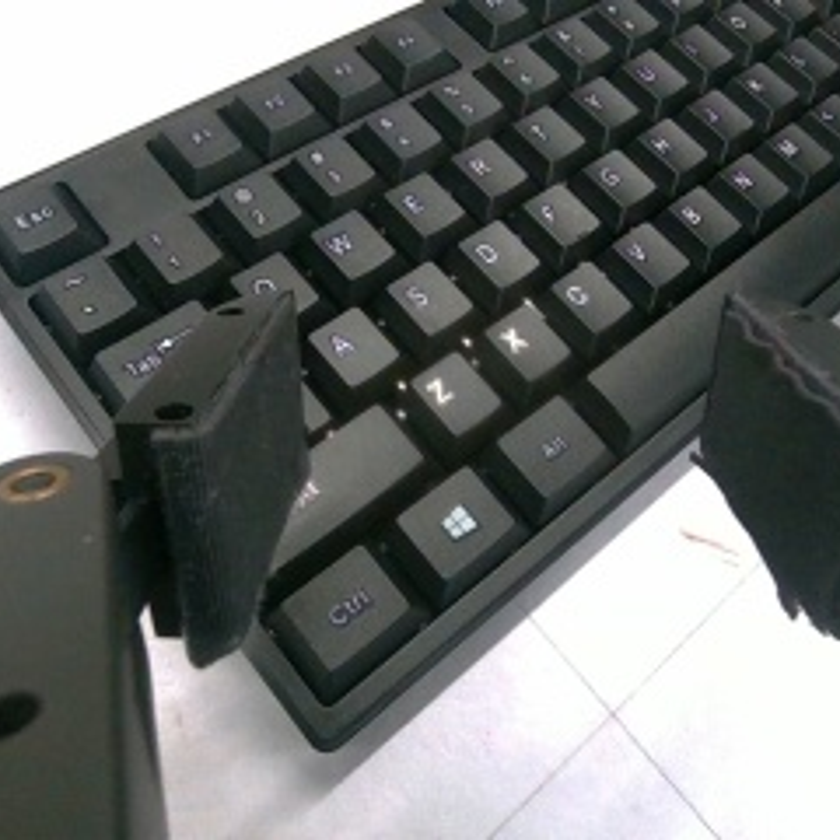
(1) How wide should I open the fingers to get around the key seen at (344, 621)?
Solution: About 20 mm
